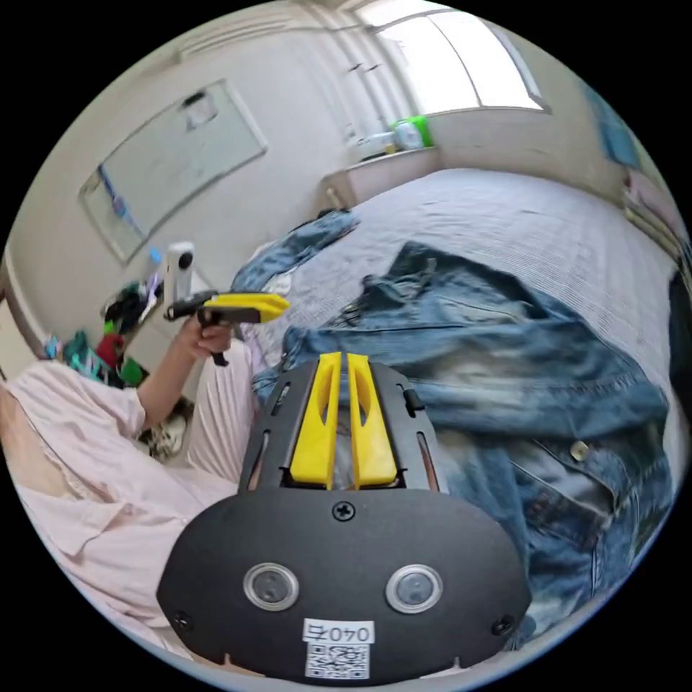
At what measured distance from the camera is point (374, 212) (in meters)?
0.865

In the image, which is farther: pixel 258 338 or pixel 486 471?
pixel 258 338

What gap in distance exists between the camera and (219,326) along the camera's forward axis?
24.6 centimetres

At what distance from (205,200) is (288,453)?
1.657m

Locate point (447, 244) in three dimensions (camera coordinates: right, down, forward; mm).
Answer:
(272, -300, 466)

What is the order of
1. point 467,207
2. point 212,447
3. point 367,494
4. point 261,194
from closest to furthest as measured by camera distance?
point 367,494
point 212,447
point 467,207
point 261,194

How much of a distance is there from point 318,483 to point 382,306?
1.097 feet

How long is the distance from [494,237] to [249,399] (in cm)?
75.7

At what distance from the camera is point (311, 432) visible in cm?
7.1

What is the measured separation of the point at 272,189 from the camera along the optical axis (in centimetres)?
111.6

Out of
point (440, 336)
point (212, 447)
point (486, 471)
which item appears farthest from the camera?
point (212, 447)

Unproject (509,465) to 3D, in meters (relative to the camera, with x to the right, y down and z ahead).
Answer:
(0.166, 0.114, 0.149)

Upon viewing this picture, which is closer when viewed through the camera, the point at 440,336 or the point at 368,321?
the point at 440,336

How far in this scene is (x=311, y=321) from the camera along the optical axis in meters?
0.442

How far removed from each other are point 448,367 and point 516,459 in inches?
5.44

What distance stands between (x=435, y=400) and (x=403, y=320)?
15.3cm

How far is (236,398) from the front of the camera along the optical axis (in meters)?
0.398

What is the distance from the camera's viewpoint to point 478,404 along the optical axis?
0.193 meters

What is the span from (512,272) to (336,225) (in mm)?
677

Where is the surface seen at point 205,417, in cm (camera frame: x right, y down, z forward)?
(-30.9, 13.6, 36.4)

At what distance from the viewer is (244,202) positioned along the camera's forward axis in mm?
1072

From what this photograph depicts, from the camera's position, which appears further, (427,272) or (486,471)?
(427,272)

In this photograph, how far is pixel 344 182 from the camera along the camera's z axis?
44.87 inches
